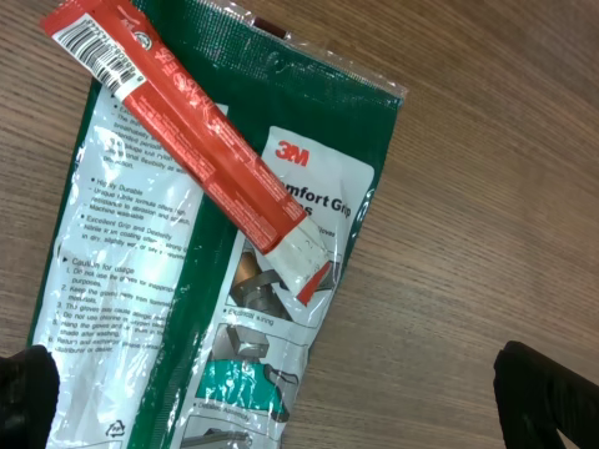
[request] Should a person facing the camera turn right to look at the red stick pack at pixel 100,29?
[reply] Yes
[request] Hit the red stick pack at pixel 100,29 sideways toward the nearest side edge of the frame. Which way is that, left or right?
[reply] Left
